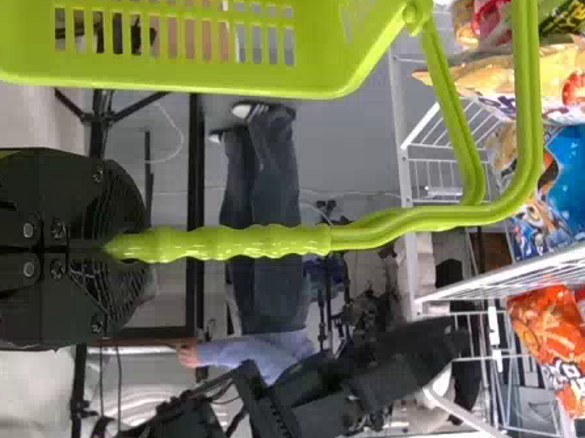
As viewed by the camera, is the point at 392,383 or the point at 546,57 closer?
the point at 392,383

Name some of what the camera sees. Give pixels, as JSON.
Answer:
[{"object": "green basket handle", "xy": [257, 241]}]

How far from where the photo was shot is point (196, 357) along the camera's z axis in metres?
1.583

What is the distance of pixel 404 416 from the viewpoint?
10.394 feet

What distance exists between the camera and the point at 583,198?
663mm

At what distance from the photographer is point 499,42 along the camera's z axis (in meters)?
0.557

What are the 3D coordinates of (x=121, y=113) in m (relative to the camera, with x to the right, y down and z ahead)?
(-0.403, -0.248, 1.256)

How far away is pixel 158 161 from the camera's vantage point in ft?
7.878

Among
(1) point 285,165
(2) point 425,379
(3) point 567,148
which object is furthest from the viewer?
(1) point 285,165

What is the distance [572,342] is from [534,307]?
72 mm

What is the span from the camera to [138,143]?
88.84 inches

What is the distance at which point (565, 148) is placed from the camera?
2.283 feet

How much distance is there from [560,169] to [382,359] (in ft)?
1.640

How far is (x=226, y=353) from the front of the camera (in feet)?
5.170

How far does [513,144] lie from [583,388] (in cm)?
36.7

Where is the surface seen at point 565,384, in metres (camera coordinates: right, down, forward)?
(0.403, 0.245, 0.722)

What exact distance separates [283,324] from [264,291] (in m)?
0.133

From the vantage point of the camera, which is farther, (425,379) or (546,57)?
(546,57)
